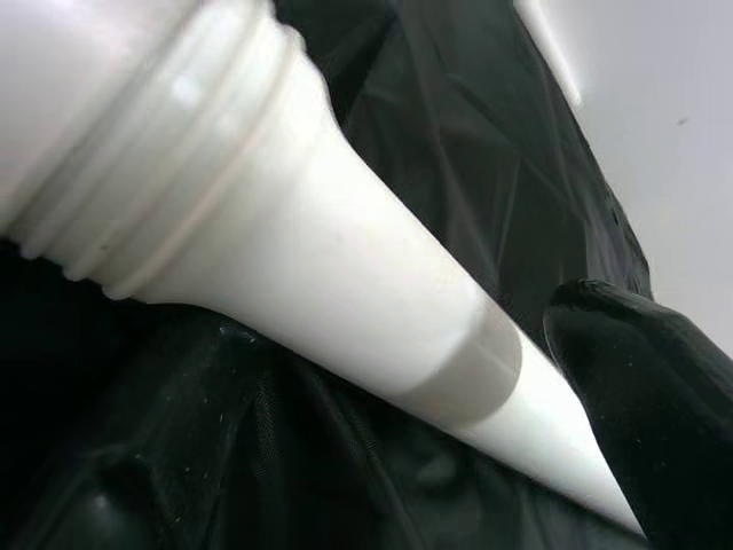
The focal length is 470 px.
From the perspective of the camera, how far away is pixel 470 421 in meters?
0.11

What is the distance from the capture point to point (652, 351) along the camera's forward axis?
0.07m

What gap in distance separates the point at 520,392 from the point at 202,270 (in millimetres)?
78

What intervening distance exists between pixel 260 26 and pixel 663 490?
84 millimetres

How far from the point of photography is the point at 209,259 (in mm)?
68

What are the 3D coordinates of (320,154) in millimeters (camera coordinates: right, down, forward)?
(-8, -18, 69)

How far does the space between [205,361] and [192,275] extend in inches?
0.51

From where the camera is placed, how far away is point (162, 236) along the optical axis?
6.3 centimetres

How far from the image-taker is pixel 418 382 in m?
0.10

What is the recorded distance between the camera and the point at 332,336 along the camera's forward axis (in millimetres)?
84

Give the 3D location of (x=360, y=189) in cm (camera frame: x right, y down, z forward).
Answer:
(-0.2, -1.4, 7.5)

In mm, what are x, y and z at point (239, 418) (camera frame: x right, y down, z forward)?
(-21, 23, 75)

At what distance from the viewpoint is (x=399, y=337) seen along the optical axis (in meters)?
0.09

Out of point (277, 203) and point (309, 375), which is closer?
point (277, 203)

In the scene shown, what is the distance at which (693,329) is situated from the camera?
0.229 feet

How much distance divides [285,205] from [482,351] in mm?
55

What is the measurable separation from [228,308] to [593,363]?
0.06 metres

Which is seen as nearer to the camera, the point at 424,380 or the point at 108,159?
the point at 108,159

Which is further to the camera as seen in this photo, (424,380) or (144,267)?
(424,380)

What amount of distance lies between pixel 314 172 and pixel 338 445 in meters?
0.06

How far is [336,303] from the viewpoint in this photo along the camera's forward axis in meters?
0.08
